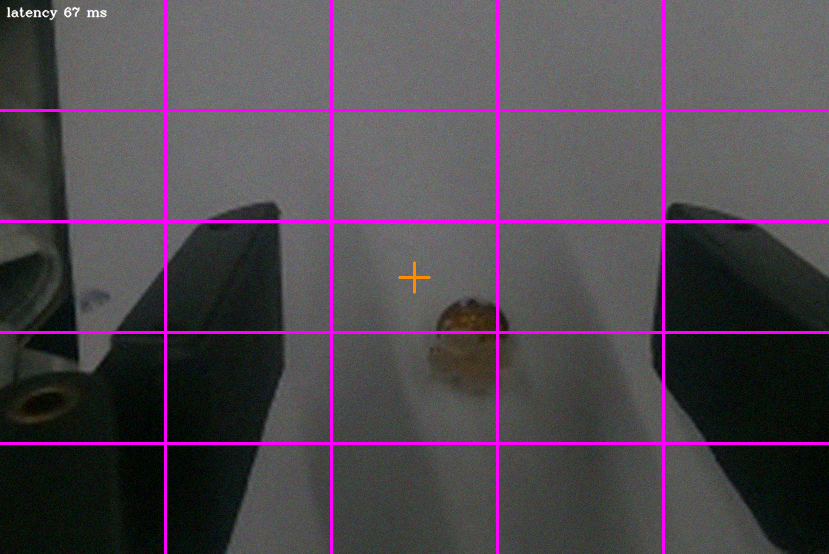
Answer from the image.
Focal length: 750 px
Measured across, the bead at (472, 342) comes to 1.2 centimeters.
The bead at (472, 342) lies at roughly 11.4 centimeters from the camera.
